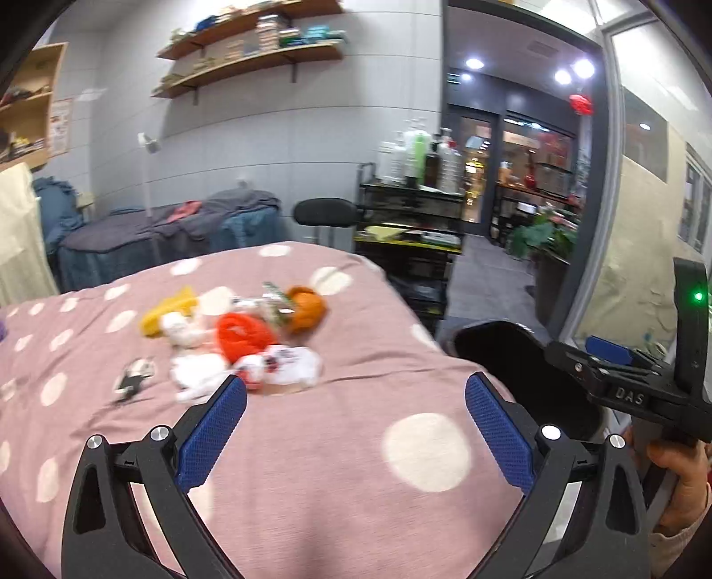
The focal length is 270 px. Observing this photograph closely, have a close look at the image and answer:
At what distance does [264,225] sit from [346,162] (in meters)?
0.514

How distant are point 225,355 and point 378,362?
0.180m

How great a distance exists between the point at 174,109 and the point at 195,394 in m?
1.945

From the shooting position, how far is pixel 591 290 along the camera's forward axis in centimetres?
117.3

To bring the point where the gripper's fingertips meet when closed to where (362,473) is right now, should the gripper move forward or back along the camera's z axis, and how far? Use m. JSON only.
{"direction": "forward", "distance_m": 0.031}

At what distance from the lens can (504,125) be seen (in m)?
3.203

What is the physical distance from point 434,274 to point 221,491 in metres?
0.908

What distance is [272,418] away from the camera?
0.713 feet

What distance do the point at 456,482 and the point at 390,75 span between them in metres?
1.446

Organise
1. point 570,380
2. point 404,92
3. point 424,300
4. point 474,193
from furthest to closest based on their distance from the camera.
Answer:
point 474,193, point 404,92, point 424,300, point 570,380

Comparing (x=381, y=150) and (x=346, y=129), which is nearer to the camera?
(x=381, y=150)

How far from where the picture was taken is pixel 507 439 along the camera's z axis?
70mm

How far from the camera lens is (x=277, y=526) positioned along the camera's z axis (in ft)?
0.407

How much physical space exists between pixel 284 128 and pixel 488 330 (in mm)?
1338

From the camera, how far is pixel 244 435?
0.634 feet

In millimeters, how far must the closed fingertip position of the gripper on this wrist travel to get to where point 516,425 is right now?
80

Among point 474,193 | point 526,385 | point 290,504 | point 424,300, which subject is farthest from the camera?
point 474,193

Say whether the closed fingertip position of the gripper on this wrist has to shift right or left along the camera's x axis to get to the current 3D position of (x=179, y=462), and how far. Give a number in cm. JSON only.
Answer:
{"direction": "left", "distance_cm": 5.1}

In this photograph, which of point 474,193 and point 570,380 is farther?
point 474,193

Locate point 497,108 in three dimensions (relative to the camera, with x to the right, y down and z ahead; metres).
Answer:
(2.202, -2.999, 3.091)

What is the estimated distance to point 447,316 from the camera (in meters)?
1.929

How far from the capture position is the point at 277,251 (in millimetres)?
528

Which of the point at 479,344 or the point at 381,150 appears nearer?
the point at 479,344

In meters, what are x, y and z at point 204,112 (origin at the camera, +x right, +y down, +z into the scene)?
(-0.928, -1.127, 1.168)

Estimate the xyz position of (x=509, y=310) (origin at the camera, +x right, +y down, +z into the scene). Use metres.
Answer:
(1.282, 0.097, 2.050)

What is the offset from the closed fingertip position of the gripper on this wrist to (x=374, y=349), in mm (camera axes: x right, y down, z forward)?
(19, 20, 163)

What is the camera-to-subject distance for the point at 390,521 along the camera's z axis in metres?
0.130
